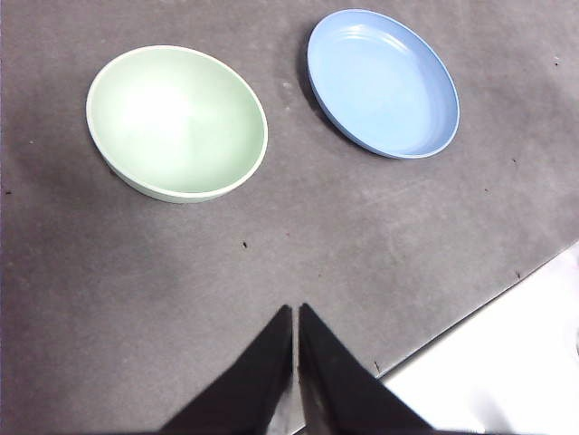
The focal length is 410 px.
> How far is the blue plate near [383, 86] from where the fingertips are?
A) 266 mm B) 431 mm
B) 431 mm
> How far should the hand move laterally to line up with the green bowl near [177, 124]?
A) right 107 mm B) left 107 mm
B) left 107 mm
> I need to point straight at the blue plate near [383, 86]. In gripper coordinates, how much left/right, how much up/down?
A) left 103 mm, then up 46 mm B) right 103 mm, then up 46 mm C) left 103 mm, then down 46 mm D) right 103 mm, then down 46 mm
B) right 103 mm, then up 46 mm
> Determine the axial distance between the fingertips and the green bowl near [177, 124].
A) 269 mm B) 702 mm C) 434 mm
A) 269 mm
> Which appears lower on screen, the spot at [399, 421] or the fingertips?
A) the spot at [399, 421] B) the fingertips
A) the spot at [399, 421]
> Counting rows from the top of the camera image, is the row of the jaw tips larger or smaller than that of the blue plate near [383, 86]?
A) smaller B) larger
B) larger
